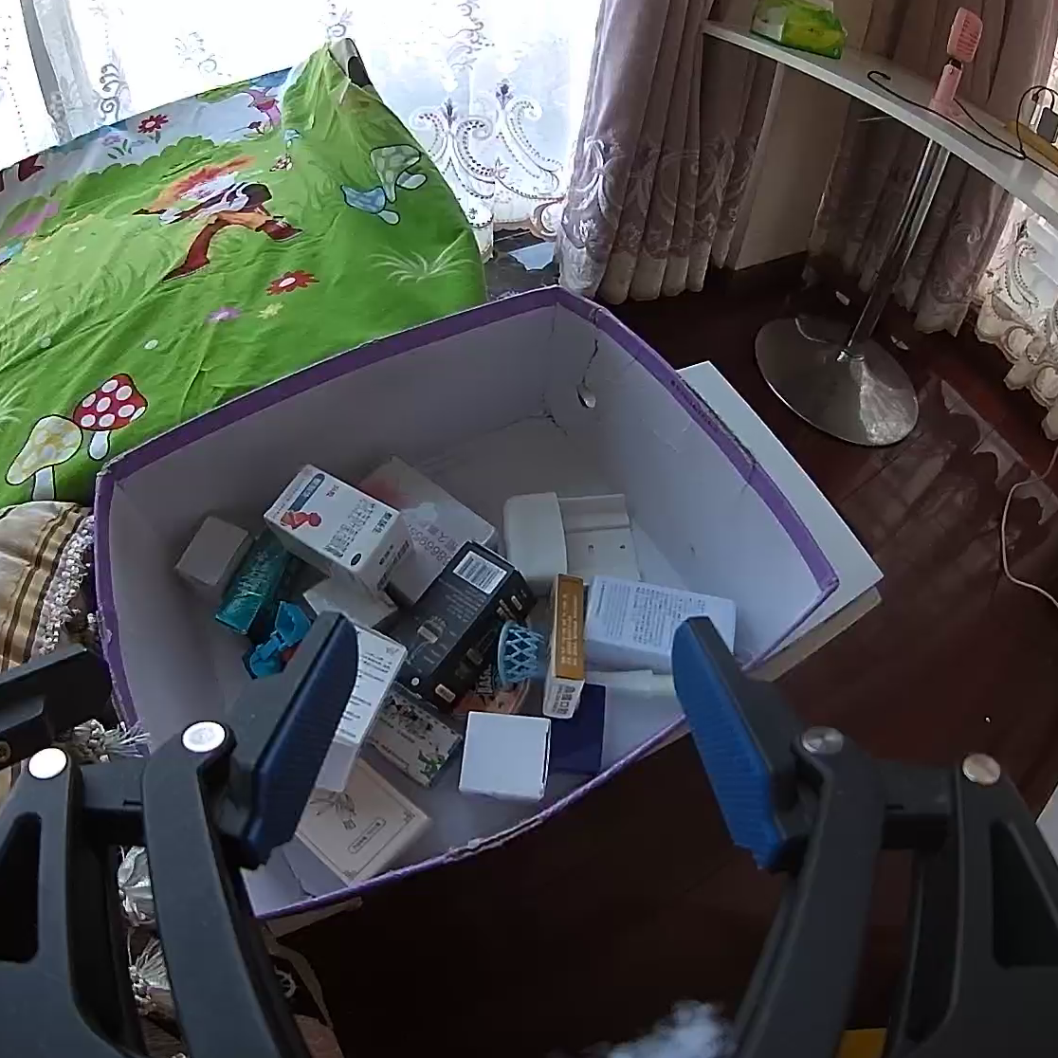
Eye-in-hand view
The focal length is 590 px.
If someone dragged the purple-rimmed storage box near (519, 393) to the black box near (446, 633), would that drag bring the object closer to the camera or farther from it?
a) closer
b) farther
-> a) closer
In screen terms, is the purple-rimmed storage box near (519, 393) up or down from the black box near (446, 633)?
a) down
b) up
-> b) up
In image coordinates, must the barcode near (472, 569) move up or down to reach the purple-rimmed storage box near (519, 393)?
a) up
b) down
-> a) up
